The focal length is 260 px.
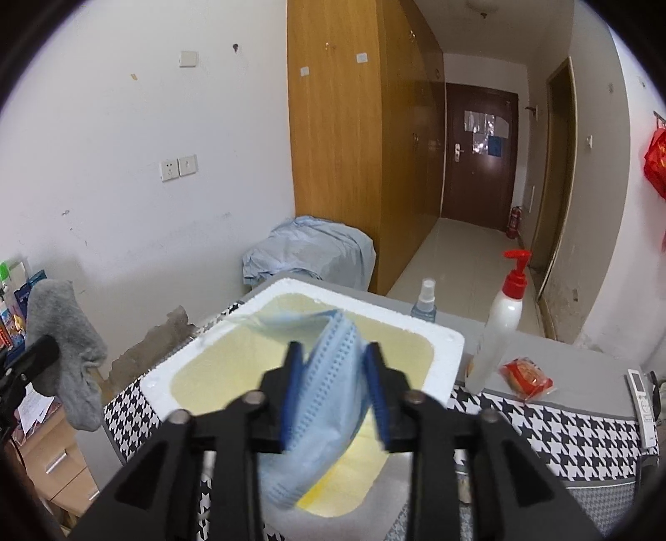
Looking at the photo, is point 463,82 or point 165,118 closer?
point 165,118

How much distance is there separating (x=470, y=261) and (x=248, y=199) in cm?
206.3

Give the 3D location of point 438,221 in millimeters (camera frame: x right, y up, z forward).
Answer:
(1453, 856, 3268)

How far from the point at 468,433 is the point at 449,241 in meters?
2.960

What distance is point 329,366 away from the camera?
99mm

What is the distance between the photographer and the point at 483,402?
27.1 cm

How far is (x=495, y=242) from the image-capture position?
2.666 meters

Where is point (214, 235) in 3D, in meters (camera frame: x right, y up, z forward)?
(-0.572, 0.229, 1.125)

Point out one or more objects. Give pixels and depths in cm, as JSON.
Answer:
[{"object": "corridor floor", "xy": [458, 249], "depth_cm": 248.2}, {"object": "mask", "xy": [321, 395], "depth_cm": 9.1}]

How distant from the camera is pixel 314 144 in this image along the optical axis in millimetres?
1302

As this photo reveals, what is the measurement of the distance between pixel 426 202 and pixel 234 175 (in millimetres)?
1895

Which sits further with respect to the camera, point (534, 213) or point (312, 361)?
point (534, 213)

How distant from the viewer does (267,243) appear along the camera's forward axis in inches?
53.13

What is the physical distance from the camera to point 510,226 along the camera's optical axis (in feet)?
9.027

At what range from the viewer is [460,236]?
9.163 ft

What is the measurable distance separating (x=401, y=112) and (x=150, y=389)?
167.2cm

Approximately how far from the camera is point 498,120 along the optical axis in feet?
7.563

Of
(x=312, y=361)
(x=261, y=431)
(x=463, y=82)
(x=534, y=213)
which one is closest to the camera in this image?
(x=261, y=431)
